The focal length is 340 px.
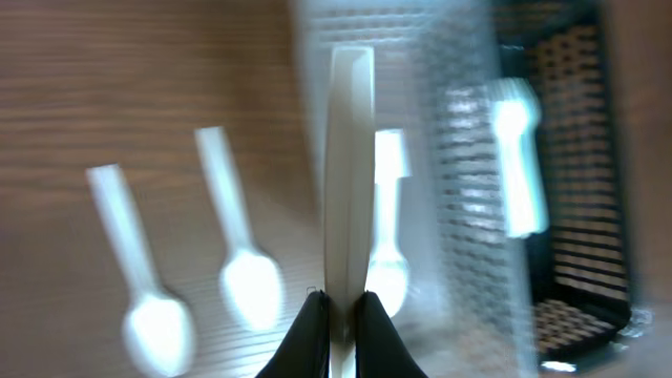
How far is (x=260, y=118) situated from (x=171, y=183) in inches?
3.52

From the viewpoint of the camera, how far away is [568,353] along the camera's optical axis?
0.269 m

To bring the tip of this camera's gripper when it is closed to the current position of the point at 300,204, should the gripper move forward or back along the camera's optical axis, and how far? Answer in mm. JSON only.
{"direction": "forward", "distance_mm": 203}

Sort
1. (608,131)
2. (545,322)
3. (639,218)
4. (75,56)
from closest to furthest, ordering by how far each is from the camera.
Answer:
(75,56) → (608,131) → (545,322) → (639,218)

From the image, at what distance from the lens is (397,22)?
10.82 inches

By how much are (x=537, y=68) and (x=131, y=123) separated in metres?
0.363

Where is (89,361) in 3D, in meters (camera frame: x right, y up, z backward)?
(-0.189, -0.131, -0.256)

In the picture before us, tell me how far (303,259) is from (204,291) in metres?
0.085

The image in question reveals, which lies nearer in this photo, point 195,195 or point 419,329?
point 195,195

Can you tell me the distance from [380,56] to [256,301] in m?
0.245

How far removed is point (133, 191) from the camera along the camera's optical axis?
265 millimetres

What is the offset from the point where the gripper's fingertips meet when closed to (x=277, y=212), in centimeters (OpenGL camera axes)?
(-5.1, 1.4, -19.8)

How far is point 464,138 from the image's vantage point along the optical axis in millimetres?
269

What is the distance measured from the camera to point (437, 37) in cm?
27.7

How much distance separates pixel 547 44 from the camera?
309 mm

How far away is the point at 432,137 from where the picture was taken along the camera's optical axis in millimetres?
309

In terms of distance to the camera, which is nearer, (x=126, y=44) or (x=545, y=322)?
(x=126, y=44)

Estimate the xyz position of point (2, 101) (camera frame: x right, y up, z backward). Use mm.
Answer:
(-241, 64, -243)

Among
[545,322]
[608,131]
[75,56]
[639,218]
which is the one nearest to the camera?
[75,56]

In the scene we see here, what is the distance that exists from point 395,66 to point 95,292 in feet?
1.028

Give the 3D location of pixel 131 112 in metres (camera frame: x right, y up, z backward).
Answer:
(-0.161, 0.060, -0.264)

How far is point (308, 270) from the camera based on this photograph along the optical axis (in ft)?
0.982

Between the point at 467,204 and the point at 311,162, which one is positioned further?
the point at 311,162

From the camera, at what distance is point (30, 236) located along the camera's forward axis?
0.247 metres

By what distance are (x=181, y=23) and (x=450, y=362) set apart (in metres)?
0.390

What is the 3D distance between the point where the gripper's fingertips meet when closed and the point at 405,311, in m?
0.249

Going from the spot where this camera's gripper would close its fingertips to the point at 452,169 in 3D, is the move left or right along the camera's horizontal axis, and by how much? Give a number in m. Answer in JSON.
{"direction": "right", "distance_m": 0.098}
